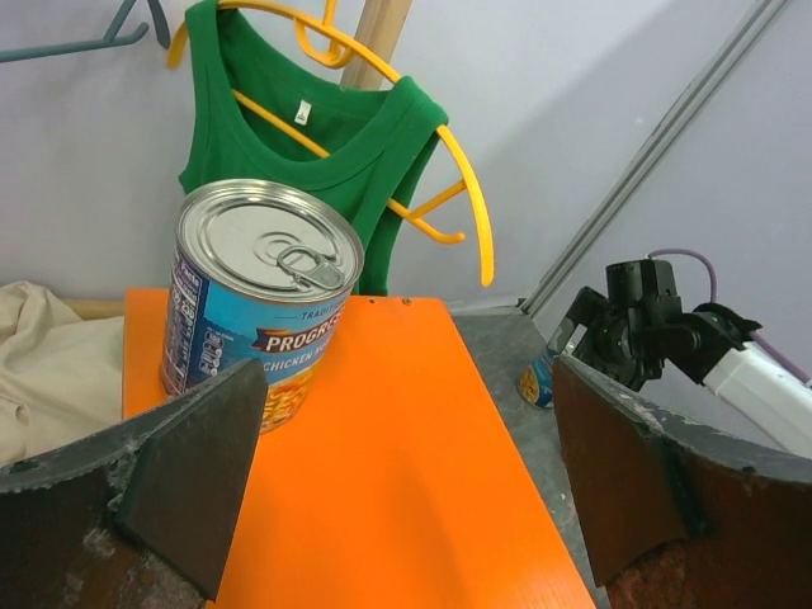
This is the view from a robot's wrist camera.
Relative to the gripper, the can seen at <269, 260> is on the left.
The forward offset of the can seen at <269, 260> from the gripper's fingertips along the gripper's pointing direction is 0.075 m.
